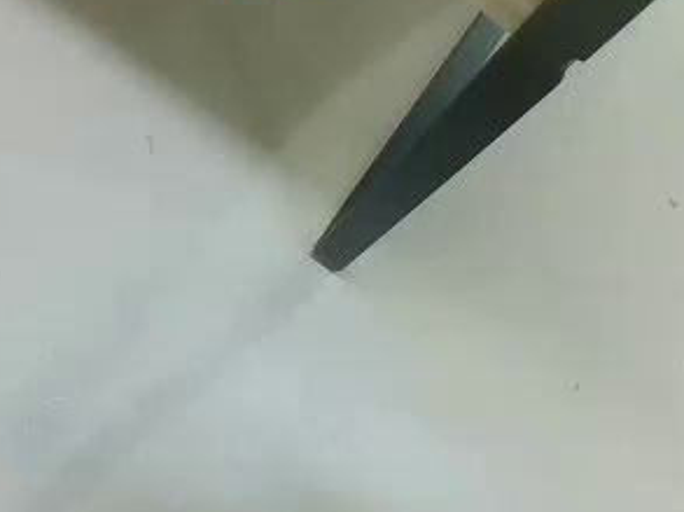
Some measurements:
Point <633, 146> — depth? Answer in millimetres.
Roughly 315 mm.
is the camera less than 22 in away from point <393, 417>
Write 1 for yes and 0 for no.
1
